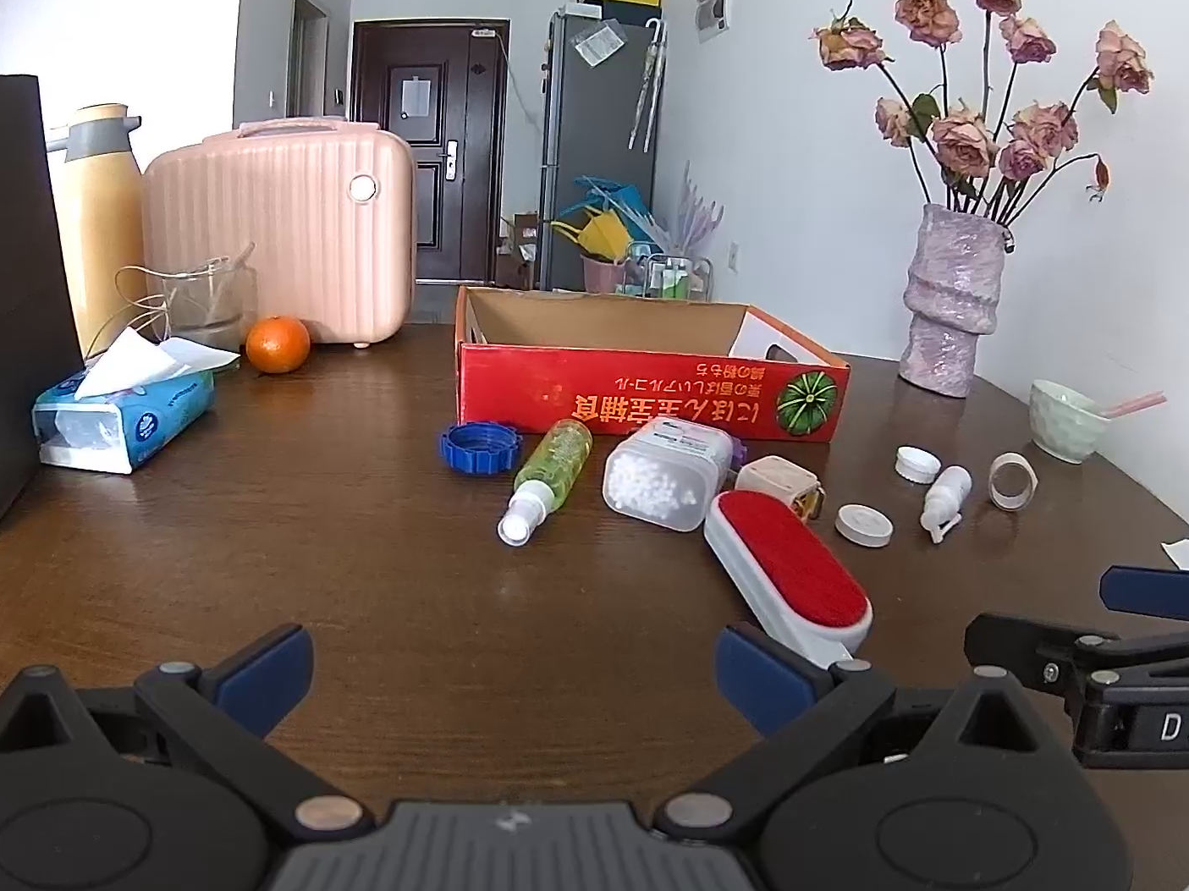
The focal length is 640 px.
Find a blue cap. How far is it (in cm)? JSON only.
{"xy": [479, 446], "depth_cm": 44.0}
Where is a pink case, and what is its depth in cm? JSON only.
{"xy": [319, 194], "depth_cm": 56.8}
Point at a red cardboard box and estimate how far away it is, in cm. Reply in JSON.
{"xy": [541, 358], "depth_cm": 45.0}
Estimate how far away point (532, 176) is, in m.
4.420
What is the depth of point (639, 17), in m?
2.549
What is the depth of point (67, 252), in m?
0.559
